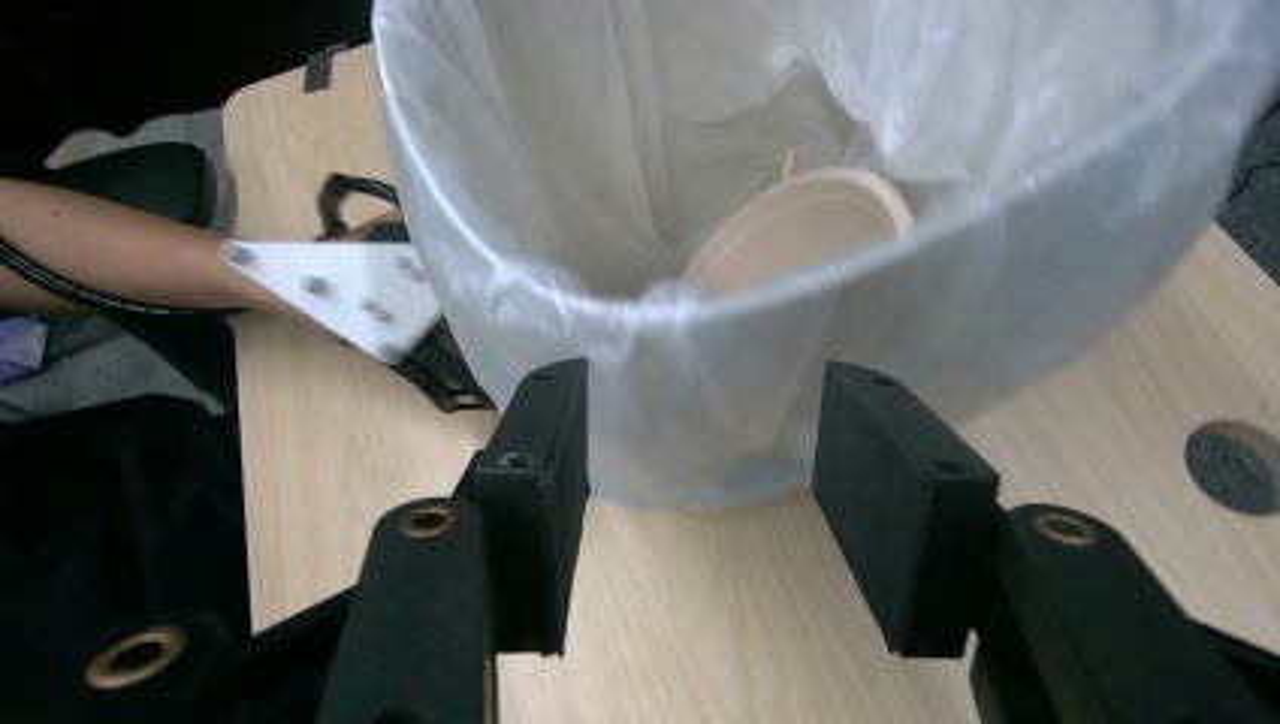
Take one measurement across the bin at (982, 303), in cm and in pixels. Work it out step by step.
Actual span ≈ 18.1 cm
Edges: (421, 254), (1181, 254)
Span in pixels = 1181 - 421 = 760 px
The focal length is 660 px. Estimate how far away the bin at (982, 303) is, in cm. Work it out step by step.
Depth = focal length × actual span / span in pixels = 660 × 18.1 / 760 = 15.7 cm
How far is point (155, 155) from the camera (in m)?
0.476
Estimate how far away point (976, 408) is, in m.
0.181
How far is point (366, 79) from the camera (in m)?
0.535
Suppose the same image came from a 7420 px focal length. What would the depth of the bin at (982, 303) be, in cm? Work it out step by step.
Depth = focal length × actual span / span in pixels = 7420 × 18.1 / 760 = 176.7 cm
